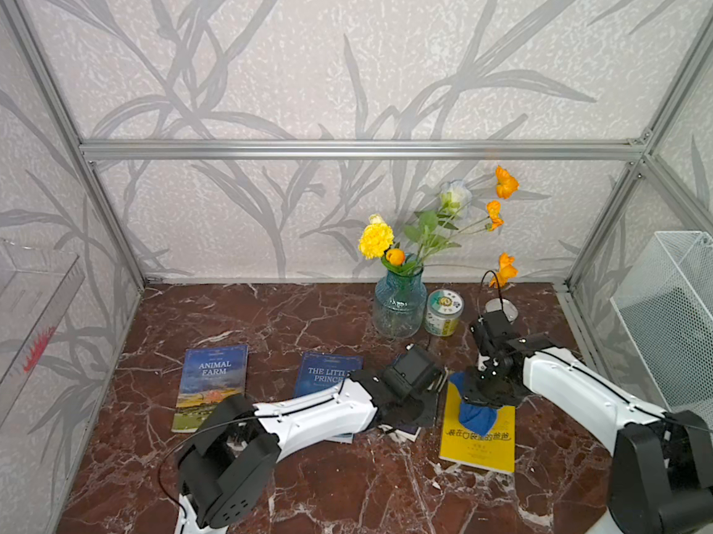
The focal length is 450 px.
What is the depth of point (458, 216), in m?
1.050
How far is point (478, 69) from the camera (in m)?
0.866
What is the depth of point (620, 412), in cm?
50.8
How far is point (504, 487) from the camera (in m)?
0.879
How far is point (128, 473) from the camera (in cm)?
90.1
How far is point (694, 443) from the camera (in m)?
0.471
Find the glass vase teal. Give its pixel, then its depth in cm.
(397, 305), 103.0 cm
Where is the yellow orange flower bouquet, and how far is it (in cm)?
(429, 232), 94.5 cm
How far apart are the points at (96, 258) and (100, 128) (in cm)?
29.1
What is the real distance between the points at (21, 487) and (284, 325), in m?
0.617
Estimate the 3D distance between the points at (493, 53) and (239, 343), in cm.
80.8
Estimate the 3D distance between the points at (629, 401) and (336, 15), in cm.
76.4
